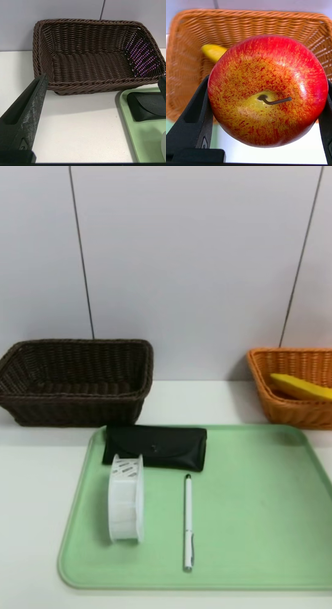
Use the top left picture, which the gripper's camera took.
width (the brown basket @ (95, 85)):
187mm
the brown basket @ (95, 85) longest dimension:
301mm
